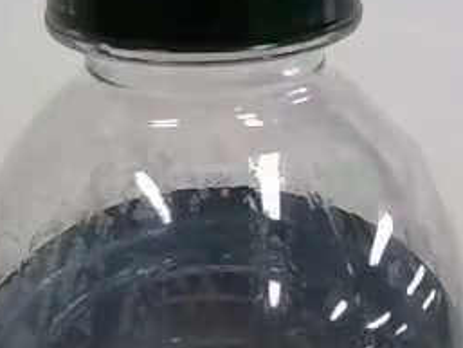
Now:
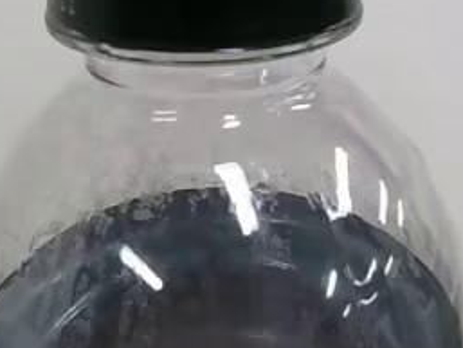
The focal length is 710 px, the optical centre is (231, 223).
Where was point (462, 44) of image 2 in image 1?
out of view
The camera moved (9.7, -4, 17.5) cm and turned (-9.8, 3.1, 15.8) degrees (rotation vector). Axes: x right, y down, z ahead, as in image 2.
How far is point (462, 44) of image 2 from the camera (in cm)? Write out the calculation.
Match in image 1: out of view, so can't triangulate
Estimated depth ≈ 26.6 cm
